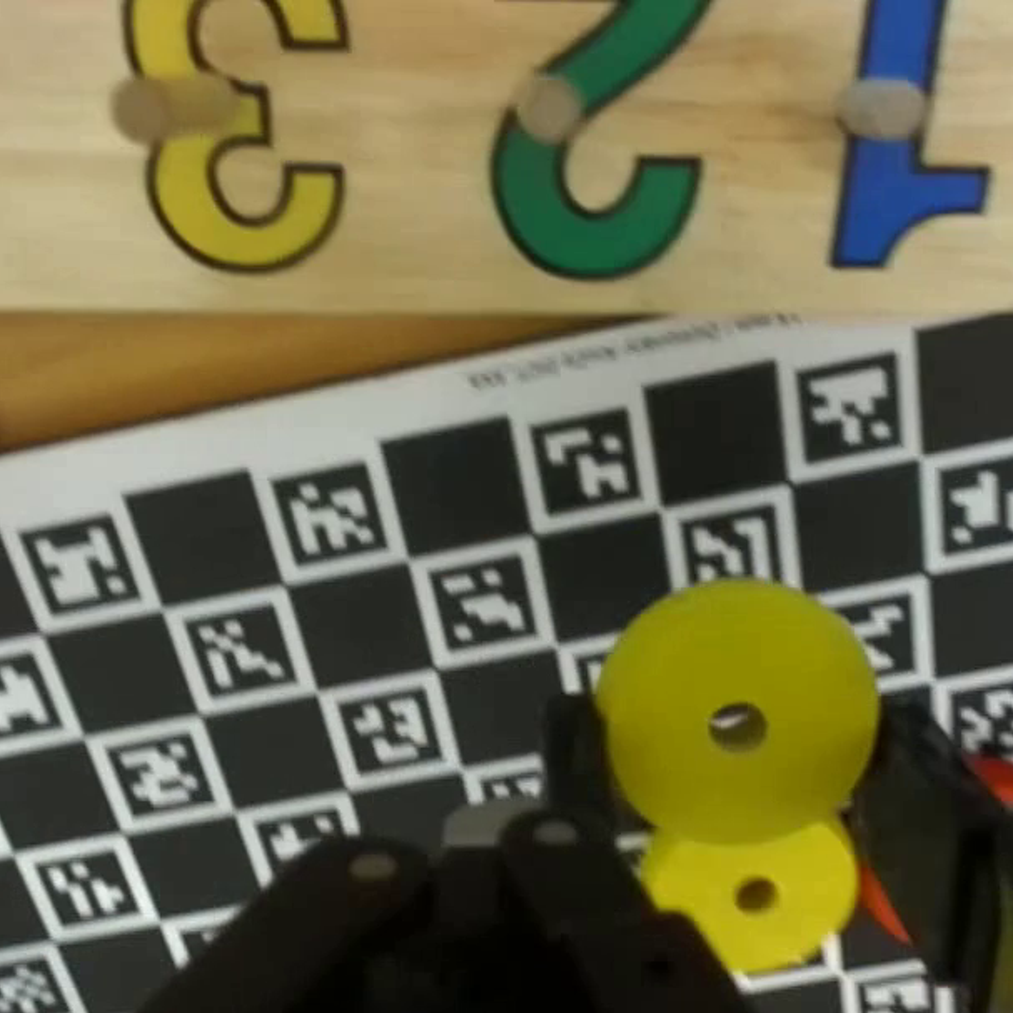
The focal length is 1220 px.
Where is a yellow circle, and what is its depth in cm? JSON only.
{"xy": [731, 666], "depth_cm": 15.4}
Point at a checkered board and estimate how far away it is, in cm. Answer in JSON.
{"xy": [306, 601], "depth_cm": 19.3}
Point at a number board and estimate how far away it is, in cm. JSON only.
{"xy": [424, 201], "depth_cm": 15.7}
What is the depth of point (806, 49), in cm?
15.0
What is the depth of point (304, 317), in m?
0.179
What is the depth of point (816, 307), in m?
0.164
